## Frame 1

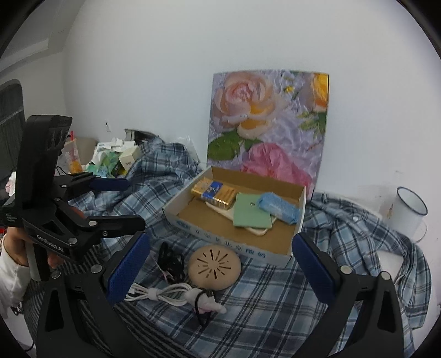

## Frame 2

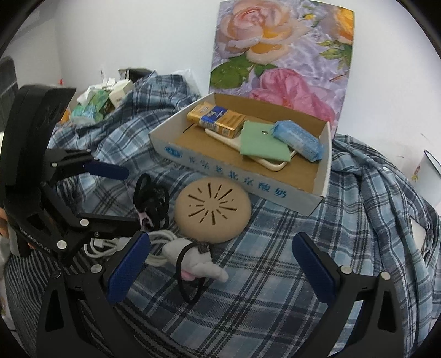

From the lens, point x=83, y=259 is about 12.3 centimeters away.
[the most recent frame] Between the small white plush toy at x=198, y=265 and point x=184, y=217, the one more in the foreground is the small white plush toy at x=198, y=265.
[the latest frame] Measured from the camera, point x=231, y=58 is 29.4 centimeters away.
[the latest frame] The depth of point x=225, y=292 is 12.3 centimeters.
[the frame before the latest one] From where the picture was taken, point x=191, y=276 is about 21.4 centimeters away.
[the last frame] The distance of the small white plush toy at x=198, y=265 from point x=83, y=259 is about 13.1 centimeters.
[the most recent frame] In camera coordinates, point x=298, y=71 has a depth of 23.5 centimeters.
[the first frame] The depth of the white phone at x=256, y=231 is 28.8 centimeters.
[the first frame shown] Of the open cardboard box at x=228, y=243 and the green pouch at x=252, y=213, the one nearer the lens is the open cardboard box.
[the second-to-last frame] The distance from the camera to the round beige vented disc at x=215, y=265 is 22.7 centimeters.
